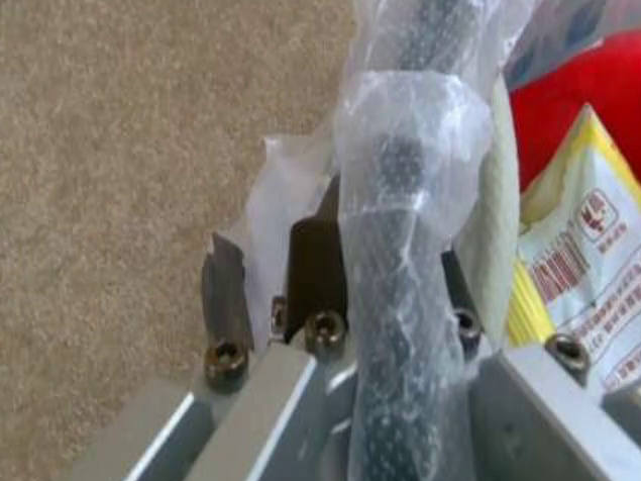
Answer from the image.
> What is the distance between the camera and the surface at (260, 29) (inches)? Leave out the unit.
17.8
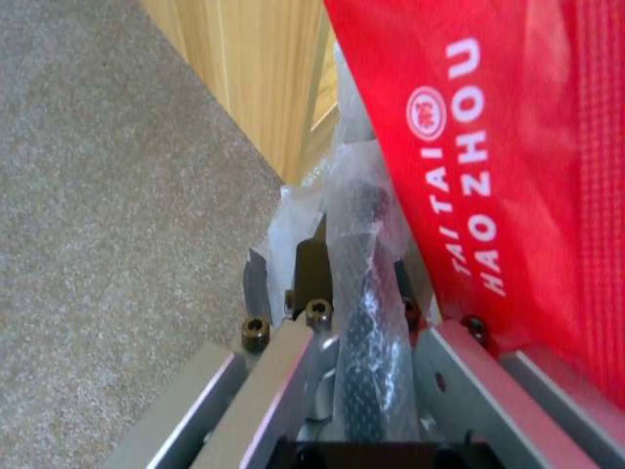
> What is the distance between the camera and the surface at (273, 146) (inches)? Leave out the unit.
15.0
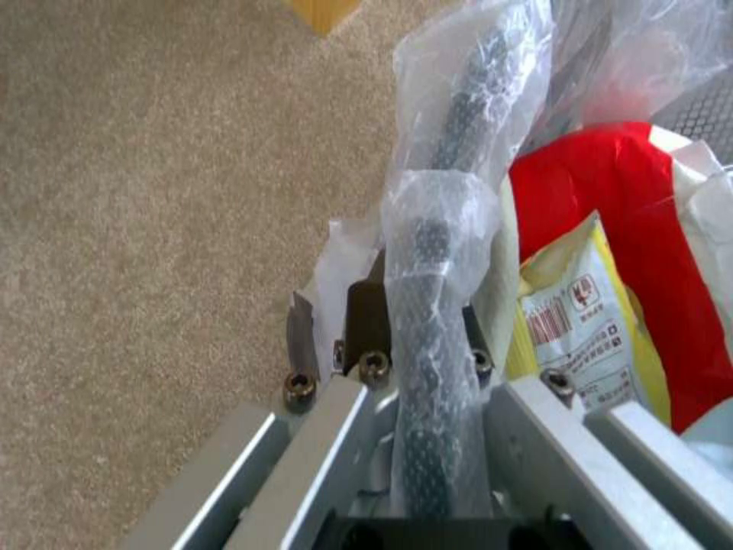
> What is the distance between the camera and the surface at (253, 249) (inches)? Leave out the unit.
15.3
